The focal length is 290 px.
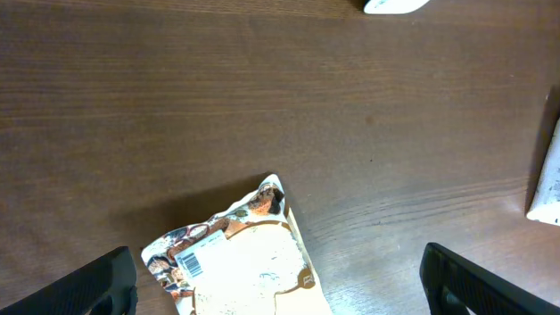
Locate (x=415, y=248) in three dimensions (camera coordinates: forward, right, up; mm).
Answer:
(404, 190, -128)

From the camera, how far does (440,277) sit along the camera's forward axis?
0.08m

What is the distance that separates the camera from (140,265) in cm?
28.3

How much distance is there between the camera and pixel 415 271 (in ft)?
1.33

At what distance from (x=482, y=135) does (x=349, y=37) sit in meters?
0.27

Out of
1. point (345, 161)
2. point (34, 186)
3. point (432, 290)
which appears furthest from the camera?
point (345, 161)

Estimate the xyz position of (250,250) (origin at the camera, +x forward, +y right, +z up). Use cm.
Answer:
(29.6, -3.1, -9.5)

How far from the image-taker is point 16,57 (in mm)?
245

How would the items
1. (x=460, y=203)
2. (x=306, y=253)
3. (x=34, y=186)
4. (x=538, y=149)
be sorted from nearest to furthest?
1. (x=34, y=186)
2. (x=306, y=253)
3. (x=460, y=203)
4. (x=538, y=149)

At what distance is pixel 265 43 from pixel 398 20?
193 millimetres

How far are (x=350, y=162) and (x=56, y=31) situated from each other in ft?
1.08

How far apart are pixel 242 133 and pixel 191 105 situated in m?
0.06

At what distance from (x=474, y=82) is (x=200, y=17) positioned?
0.41 metres

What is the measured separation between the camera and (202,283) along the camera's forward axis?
28.1 centimetres

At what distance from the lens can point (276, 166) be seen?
330 millimetres

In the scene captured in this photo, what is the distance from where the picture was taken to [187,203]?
0.974ft

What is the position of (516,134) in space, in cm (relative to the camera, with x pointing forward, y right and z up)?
(47.4, 39.2, 3.9)

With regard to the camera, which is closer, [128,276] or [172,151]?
[128,276]

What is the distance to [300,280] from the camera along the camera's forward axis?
1.036 feet

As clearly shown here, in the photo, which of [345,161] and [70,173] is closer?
[70,173]

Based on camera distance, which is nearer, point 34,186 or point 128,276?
point 128,276

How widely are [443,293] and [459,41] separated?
457mm

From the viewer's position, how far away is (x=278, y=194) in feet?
1.05
